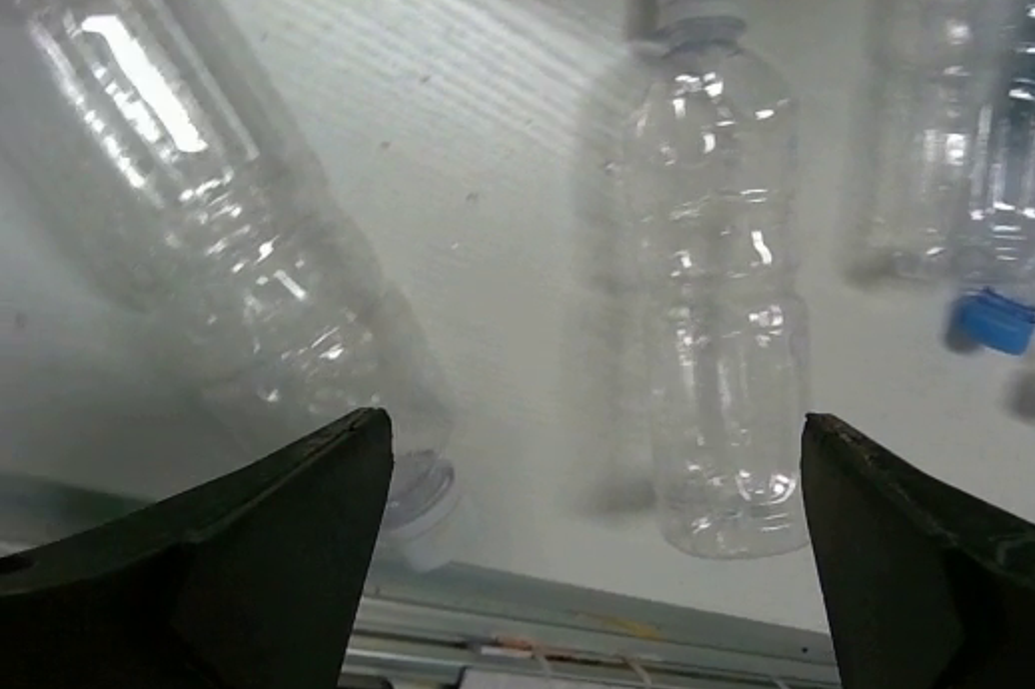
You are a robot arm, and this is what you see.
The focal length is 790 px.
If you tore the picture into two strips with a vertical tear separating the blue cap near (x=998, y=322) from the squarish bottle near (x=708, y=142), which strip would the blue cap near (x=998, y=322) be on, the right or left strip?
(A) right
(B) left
A
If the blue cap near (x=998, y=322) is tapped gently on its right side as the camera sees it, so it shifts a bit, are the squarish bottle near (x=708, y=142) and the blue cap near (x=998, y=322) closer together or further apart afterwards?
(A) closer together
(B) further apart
A
